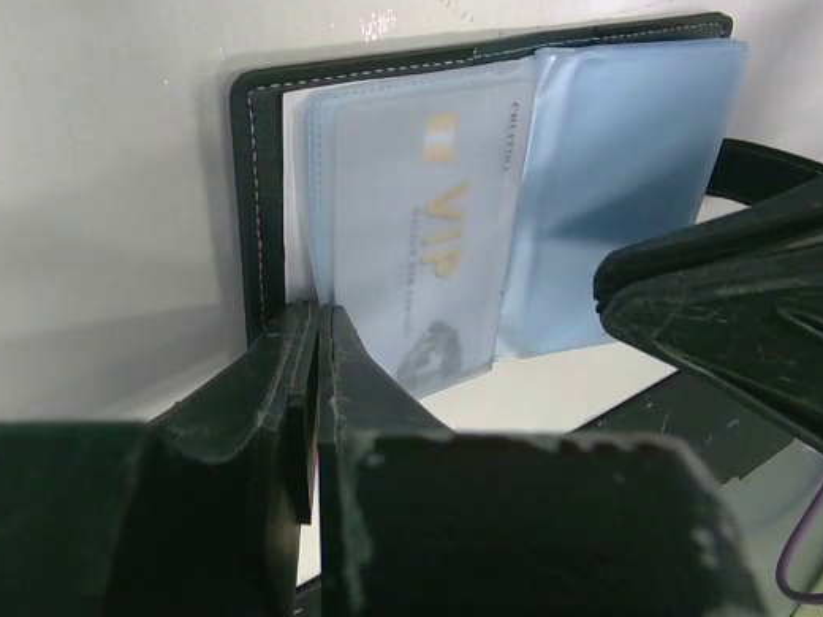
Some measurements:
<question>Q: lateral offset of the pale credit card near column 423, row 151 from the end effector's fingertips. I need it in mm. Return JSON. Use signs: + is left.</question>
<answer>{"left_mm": -23}</answer>
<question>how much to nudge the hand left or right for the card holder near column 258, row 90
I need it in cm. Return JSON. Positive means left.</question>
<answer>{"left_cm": 1.2}</answer>
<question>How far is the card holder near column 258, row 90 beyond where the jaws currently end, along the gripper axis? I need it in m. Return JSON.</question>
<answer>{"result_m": 0.019}</answer>
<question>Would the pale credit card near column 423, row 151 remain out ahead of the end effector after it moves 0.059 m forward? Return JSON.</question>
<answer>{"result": false}</answer>
